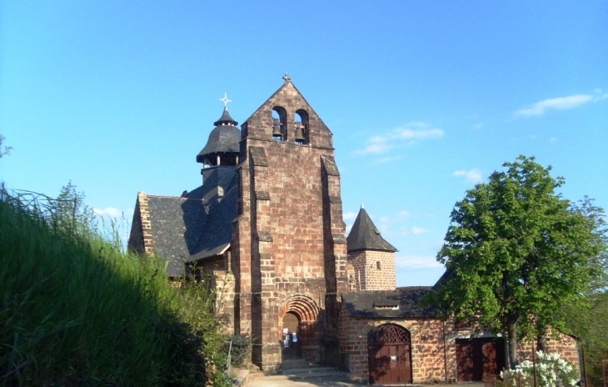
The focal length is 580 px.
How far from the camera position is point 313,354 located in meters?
24.9

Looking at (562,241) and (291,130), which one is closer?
(562,241)

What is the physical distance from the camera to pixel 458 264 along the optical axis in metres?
18.1

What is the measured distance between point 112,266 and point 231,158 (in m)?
29.2

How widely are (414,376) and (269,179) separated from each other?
1014 centimetres

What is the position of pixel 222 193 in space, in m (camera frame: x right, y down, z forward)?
(-4.52, -0.02, 32.12)

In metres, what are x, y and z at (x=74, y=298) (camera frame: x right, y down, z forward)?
(-2.51, 1.14, 6.32)

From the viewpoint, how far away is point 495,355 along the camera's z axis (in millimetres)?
22828

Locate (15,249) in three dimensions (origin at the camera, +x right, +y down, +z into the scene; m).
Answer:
(-2.91, 0.57, 5.84)

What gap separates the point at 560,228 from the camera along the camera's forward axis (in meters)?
17.4

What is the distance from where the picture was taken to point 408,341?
22.2 metres

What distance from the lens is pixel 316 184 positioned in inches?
1041

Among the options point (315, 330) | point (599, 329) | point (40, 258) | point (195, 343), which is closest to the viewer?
point (40, 258)

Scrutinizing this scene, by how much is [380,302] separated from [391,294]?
1.09m

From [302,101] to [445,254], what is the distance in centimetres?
1157

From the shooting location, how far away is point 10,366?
200 inches

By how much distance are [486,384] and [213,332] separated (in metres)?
9.42

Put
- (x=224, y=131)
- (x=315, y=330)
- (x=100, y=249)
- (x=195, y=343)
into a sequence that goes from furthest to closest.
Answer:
1. (x=224, y=131)
2. (x=315, y=330)
3. (x=195, y=343)
4. (x=100, y=249)

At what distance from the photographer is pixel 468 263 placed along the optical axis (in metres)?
17.7

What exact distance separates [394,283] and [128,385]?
33.4 metres

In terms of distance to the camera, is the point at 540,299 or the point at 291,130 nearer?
the point at 540,299

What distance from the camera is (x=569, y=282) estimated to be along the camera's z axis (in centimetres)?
1677

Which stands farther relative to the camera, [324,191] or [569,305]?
[324,191]
